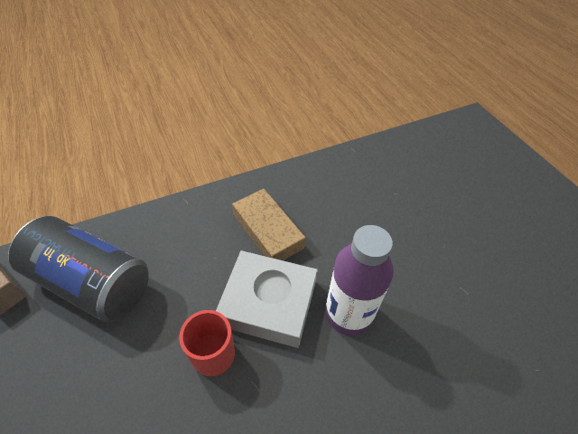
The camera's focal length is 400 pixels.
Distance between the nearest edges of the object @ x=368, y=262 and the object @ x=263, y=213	6.5 cm
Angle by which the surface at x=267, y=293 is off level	0 degrees
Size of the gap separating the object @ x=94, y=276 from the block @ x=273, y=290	8.1 cm
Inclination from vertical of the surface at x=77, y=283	51 degrees
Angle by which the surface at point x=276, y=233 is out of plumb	90 degrees
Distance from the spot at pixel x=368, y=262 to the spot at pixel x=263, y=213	18.3 cm
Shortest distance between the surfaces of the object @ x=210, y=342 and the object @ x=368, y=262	9.6 cm
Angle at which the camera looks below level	52 degrees
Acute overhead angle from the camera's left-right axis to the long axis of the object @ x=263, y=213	56 degrees
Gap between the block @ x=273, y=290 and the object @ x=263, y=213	0.5 cm
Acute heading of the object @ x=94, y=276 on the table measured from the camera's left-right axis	27 degrees
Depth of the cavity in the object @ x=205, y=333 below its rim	4.8 cm
